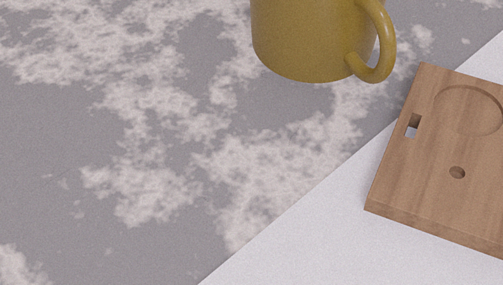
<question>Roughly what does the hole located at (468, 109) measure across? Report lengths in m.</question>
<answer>0.043</answer>
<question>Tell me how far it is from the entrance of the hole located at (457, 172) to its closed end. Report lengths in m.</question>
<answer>0.005</answer>
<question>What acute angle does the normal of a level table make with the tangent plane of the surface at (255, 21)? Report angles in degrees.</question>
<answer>2</answer>
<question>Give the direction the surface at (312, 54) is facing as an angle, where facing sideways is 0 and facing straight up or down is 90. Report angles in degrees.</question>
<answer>2</answer>
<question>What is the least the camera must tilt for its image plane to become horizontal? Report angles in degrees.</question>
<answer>39</answer>
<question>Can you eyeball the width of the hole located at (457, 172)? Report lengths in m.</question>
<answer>0.009</answer>
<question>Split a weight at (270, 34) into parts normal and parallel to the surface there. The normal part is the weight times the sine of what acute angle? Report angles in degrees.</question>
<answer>2</answer>
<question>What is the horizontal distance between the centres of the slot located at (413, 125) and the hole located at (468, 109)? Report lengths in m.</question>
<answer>0.039</answer>
